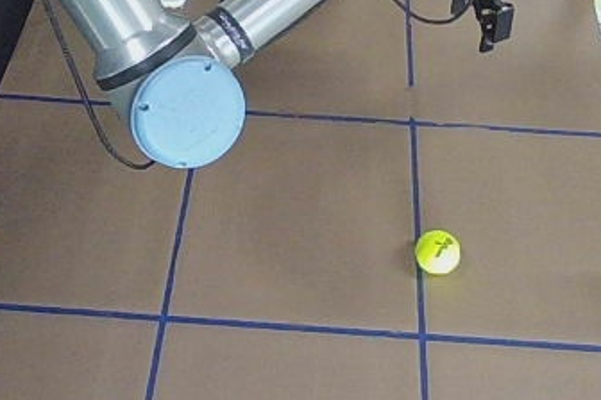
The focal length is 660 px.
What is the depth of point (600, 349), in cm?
99.2
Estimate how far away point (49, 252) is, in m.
1.09
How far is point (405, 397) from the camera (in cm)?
95.6
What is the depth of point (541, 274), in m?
1.06
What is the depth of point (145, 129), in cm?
63.4
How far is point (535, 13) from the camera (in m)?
1.41
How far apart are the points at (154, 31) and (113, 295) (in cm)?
55.2
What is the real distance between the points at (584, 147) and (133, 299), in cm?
83.3
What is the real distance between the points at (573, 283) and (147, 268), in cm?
68.4
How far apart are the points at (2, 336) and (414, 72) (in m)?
0.86
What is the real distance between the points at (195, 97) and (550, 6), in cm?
103.2
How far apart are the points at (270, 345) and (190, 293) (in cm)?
15.3
